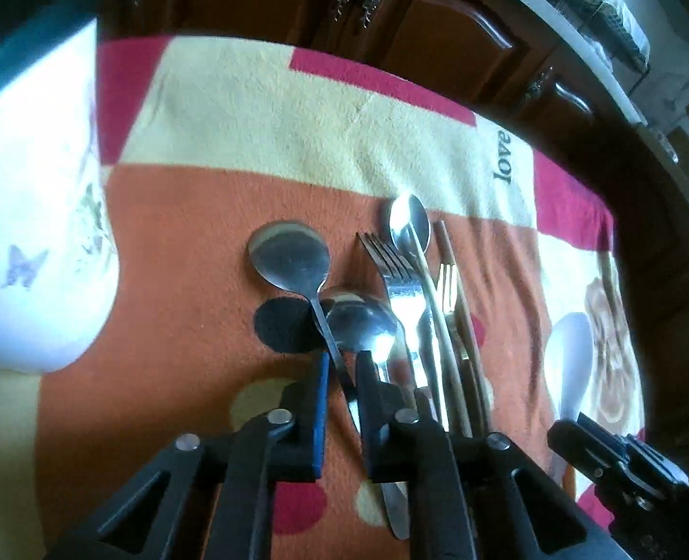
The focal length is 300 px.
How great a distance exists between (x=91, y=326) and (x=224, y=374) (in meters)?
0.063

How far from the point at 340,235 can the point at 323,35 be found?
0.495 metres

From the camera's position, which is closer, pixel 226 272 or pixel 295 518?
pixel 295 518

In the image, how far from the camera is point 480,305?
7.25 inches

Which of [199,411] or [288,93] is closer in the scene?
[199,411]

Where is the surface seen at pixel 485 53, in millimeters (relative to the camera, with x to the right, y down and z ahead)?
(284, -457, 418)

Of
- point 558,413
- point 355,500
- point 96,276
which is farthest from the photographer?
point 558,413

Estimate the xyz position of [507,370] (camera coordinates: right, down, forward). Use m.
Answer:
(0.107, 0.058, 0.168)

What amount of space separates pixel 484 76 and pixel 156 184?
638 millimetres

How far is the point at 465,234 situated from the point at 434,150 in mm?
68

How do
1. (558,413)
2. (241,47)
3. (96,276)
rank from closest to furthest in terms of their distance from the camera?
(96,276), (558,413), (241,47)

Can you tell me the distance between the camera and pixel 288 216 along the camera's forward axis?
6.28 inches

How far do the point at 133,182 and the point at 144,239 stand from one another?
43mm

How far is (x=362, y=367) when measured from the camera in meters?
0.109

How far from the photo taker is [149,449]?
0.284ft

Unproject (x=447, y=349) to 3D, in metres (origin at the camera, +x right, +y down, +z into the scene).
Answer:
(0.056, 0.038, 0.153)

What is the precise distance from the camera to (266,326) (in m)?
0.130

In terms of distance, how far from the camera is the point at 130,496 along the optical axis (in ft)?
0.139

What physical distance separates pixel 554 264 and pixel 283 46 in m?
0.303

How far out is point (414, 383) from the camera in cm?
14.0

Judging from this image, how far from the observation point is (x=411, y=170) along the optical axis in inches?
7.82

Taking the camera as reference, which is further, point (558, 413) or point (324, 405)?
point (558, 413)

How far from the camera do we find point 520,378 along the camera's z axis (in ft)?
0.553
